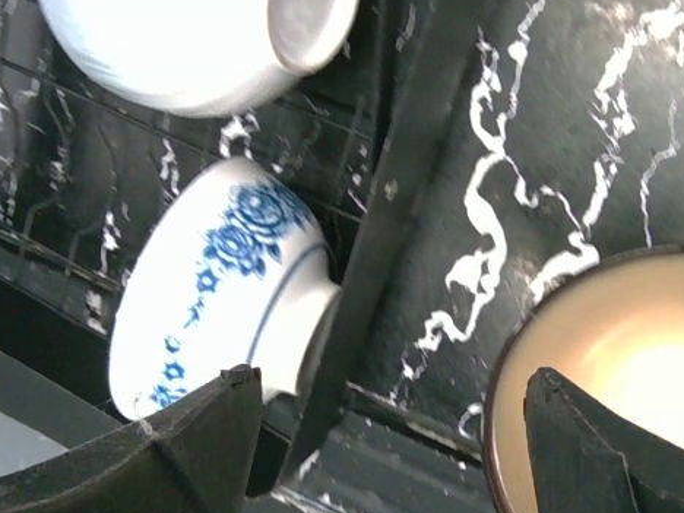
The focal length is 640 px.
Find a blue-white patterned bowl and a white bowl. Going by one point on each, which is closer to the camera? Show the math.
Blue-white patterned bowl: at (228, 294), depth ≈ 22.0 cm
White bowl: at (195, 27), depth ≈ 19.7 cm
Comparison: 19.7 < 22.0
Answer: white bowl
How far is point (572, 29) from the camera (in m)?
0.254
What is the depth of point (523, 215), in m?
0.278
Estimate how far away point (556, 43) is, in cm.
25.7
